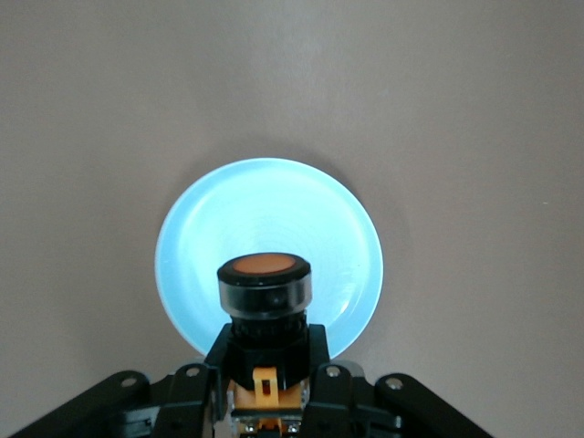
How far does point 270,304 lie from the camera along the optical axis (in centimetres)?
12.3

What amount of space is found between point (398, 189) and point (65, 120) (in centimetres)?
28.3

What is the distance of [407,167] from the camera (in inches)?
11.60

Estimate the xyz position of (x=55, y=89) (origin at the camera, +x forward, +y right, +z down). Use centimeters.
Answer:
(28.7, -19.6, -10.9)

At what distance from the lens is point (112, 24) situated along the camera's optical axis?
27.7cm

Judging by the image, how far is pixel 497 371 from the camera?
12.86 inches

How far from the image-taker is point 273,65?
281 millimetres

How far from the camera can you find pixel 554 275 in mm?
309

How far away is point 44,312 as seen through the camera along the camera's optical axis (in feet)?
1.055

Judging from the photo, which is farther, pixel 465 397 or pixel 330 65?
pixel 465 397

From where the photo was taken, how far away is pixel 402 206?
301 millimetres

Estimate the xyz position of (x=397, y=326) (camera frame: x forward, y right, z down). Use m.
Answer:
(0.320, 0.093, 0.094)

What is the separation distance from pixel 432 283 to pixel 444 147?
118mm

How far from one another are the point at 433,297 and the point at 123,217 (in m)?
0.282

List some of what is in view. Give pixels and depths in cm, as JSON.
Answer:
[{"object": "blue plate", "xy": [274, 214], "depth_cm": 29.8}, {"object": "orange switch", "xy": [265, 290], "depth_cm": 12.2}]

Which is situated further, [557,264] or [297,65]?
[557,264]

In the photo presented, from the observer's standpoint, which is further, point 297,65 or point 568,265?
point 568,265

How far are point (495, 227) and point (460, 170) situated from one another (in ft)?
0.195
